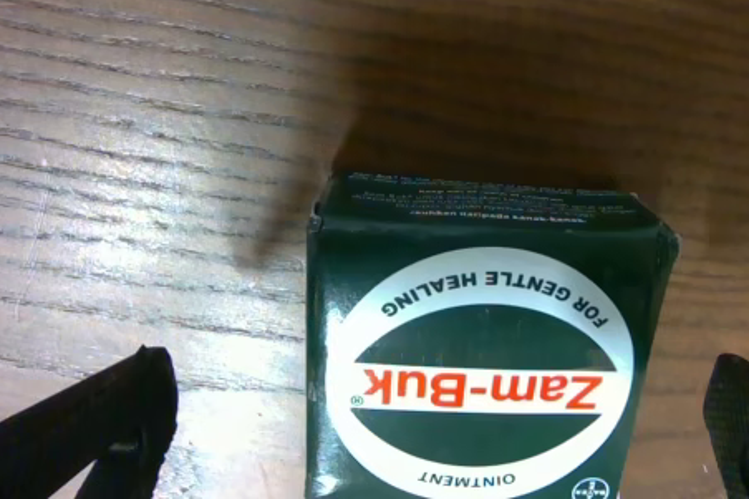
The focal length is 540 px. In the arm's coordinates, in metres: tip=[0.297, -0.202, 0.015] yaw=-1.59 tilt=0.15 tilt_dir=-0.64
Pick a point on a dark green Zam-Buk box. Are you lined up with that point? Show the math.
Dark green Zam-Buk box: pixel (486, 284)
Spot straight below the gripper: (437, 392)
Offset right in the picture ≈ 0.008 m
Offset up in the picture ≈ 0.021 m
Picture right, in the arm's axes = (cos(yaw), sin(yaw)) = (cos(-1.59), sin(-1.59)) = (-0.019, -1.000)
Picture up, in the arm's axes = (-sin(yaw), cos(yaw)) = (1.000, -0.019)
Move = offset right × picture right + offset up × picture up = 0.008 × (-0.019, -1.000) + 0.021 × (1.000, -0.019) = (0.021, -0.008) m
Target = tip + move = (0.297, -0.202) + (0.021, -0.008) = (0.318, -0.210) m
Distance to move = √(0.021² + (-0.008)²) = 0.022 m
Lined up (within 0.02 m)? 0.022 ≥ 0.02, so no
